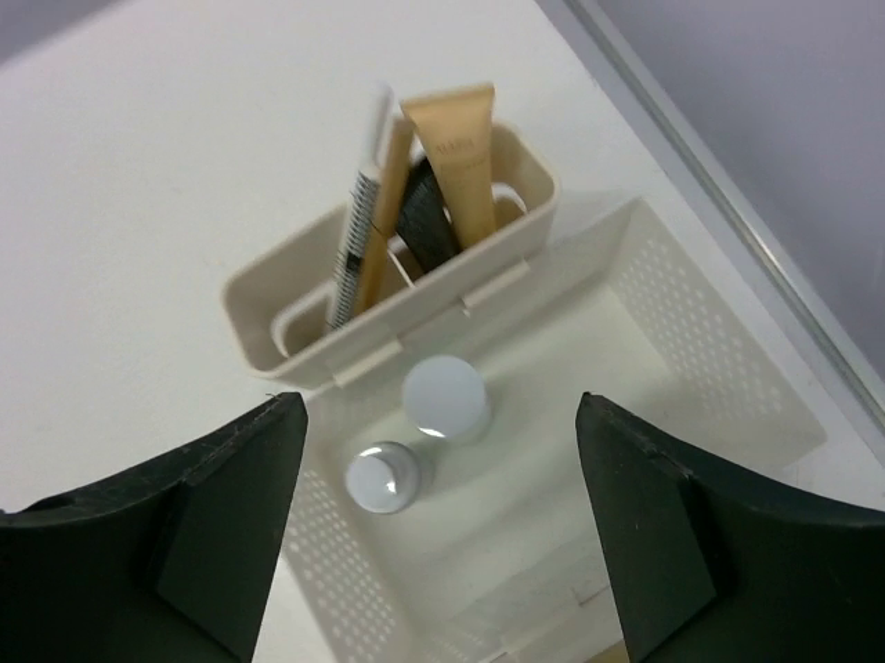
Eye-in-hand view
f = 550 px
1. Are the gripper fingertips closer than 5 centimetres to the white stick at (361,209)? Answer yes or no.
no
2. Quick sanity check: is the white tray at (718,359) closer than 30 centimetres to the end effector tips? Answer yes or no.
yes
3. In this wrist-cam shot, is the tan stick at (387,194) on the left or the right side of the fingers?
From what I can see, left.
4. L/R offset to the beige tube at (457,152) from the tips? Report lengths in centimetres.
My estimate is 0.6 centimetres right.
